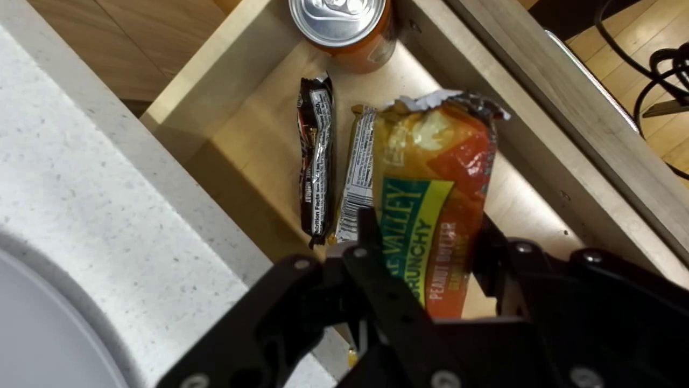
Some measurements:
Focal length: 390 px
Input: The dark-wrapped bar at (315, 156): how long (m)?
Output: 0.131 m
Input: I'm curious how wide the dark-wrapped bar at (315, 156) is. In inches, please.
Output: 1.0 in
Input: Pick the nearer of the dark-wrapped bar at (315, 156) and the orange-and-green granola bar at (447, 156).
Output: the orange-and-green granola bar
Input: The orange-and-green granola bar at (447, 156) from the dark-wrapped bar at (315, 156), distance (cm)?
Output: 18.4 cm
